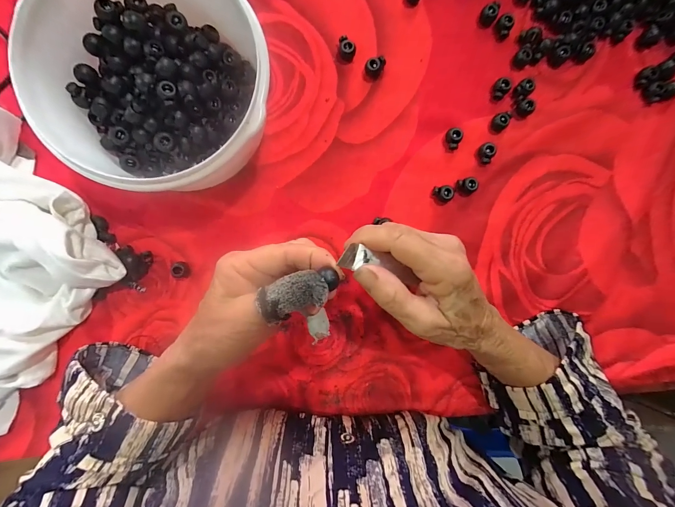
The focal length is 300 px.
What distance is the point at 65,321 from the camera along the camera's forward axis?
0.830ft

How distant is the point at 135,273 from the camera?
27.1cm

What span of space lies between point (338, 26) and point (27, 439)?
46.8 centimetres

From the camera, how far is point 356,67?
0.930 ft

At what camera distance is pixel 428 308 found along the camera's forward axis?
19.2cm

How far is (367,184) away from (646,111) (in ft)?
0.948

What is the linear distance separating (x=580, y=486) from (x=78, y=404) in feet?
1.210

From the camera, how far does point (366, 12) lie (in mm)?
280

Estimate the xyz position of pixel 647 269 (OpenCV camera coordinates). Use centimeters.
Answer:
(30.9, 1.6, 29.9)

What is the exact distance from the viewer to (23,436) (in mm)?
265

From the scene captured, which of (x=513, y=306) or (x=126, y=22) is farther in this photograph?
(x=513, y=306)

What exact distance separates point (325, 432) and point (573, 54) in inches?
16.49

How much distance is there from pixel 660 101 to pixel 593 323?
23.0 centimetres

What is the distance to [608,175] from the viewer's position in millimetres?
297

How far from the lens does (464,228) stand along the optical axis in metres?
0.293

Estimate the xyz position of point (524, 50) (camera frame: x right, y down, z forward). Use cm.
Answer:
(17.7, -19.3, 28.4)

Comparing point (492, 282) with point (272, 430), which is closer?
point (272, 430)

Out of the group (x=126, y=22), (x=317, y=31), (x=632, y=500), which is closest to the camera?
(x=632, y=500)

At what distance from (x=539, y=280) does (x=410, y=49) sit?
0.254m

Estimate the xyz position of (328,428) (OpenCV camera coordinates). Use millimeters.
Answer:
(-8, 148, 253)

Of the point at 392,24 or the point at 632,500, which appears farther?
the point at 392,24

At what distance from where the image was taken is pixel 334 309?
0.290m

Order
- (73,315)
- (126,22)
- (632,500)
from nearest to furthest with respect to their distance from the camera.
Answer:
(632,500)
(126,22)
(73,315)
